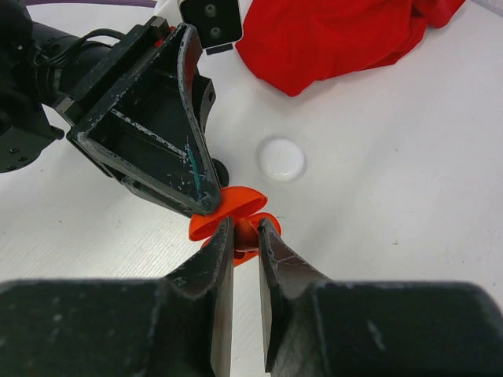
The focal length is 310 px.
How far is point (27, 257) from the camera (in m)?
0.328
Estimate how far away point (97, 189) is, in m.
0.346
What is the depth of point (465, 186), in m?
0.340
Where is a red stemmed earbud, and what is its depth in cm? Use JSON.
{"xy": [247, 238], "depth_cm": 14.2}
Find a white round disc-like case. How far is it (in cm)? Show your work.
Pixel: (280, 159)
Edges: (258, 160), (305, 160)
Size in pixels = 305 - 258 = 47 px
Physical size: about 5.2 cm
Distance = focal length * physical size / size in pixels = 310 * 5.2 / 47 = 34.3 cm
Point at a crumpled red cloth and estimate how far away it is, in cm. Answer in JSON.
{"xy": [338, 35], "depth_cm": 33.1}
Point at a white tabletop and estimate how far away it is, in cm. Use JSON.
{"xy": [409, 196], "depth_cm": 33.8}
